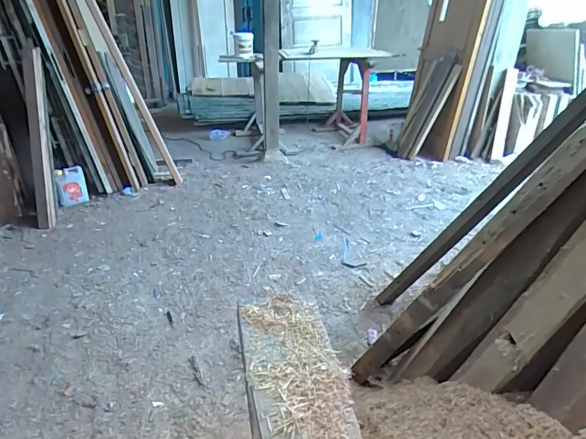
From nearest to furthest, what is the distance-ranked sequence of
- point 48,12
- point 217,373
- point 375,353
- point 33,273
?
1. point 375,353
2. point 217,373
3. point 48,12
4. point 33,273

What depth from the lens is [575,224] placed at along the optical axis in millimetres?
1046

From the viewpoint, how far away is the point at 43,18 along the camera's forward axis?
76.84 inches

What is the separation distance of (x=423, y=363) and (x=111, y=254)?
1.784 meters

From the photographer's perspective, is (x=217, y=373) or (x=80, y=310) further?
(x=80, y=310)

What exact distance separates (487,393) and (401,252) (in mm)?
1562

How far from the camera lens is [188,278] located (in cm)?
228.4

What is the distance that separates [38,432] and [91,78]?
188.9cm

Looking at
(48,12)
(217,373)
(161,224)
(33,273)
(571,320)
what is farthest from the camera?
(161,224)

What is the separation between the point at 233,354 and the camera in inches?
74.41

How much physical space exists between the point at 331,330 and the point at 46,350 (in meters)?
1.290

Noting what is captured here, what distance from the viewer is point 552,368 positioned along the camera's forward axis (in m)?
0.995

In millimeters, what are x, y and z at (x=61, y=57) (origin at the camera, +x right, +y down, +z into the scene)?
(-1245, -872, 2187)

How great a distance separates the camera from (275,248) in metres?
2.624

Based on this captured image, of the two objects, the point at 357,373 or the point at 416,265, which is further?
the point at 416,265

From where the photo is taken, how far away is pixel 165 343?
1864 mm

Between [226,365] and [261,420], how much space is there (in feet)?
3.825

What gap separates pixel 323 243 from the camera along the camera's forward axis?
105.34 inches

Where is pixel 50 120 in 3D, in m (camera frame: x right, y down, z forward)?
(-1.492, -0.609, 2.498)

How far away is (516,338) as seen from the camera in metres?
1.089

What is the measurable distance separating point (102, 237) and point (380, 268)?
168.0 centimetres

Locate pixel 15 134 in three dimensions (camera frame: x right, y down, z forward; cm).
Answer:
(-165.3, -50.5, 239.8)
